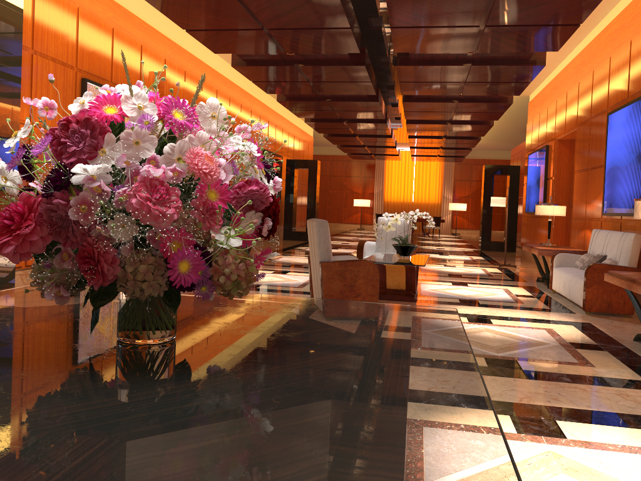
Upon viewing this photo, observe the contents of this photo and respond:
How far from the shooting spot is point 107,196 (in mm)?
1120

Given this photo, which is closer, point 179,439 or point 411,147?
point 179,439

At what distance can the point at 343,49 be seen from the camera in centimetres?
770

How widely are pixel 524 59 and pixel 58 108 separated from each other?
6389mm

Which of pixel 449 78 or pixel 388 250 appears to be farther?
pixel 449 78

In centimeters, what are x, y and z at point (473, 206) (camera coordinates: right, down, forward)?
(755, -59, 2735)

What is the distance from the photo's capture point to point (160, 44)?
9.11m

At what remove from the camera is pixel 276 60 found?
8.80 metres

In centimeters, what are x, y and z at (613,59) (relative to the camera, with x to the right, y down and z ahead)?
(418, -226, 792)

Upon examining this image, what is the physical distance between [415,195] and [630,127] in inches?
820

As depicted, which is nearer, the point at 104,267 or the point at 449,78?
the point at 104,267

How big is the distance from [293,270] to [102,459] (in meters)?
8.50

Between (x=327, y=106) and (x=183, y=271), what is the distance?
1135 centimetres

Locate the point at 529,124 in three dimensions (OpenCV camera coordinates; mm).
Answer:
(5263, -2352, 13983)

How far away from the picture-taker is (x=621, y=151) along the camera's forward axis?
23.9 feet

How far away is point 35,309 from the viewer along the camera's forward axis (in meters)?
1.66

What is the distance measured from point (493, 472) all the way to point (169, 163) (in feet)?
2.74

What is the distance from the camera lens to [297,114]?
1348 cm

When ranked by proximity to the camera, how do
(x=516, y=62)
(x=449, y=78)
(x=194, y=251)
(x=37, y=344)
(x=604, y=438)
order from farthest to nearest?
1. (x=449, y=78)
2. (x=516, y=62)
3. (x=604, y=438)
4. (x=37, y=344)
5. (x=194, y=251)

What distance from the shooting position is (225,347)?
132 centimetres

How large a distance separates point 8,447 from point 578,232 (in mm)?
9698

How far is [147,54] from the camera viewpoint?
865 cm

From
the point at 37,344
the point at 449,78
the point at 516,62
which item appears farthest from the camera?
the point at 449,78
